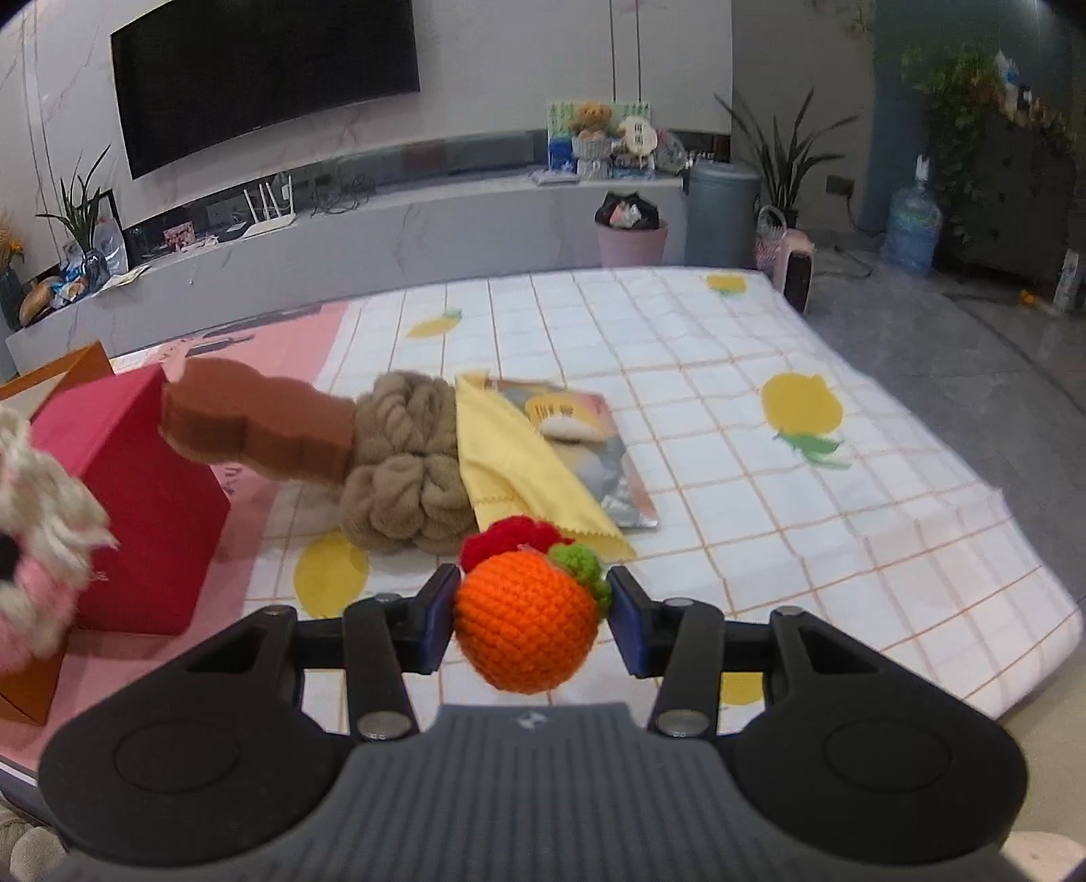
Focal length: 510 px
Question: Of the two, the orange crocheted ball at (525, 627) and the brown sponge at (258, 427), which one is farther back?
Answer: The brown sponge is deeper.

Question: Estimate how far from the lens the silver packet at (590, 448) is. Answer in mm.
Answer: 294 mm, roughly.

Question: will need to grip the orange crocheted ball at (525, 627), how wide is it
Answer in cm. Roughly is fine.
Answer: I'd say 4 cm.

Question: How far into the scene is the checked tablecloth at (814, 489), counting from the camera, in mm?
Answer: About 297 mm from the camera.

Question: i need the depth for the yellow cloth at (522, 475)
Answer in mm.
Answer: Looks like 259 mm.

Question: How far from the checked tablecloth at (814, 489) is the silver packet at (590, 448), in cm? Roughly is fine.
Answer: Approximately 15 cm.

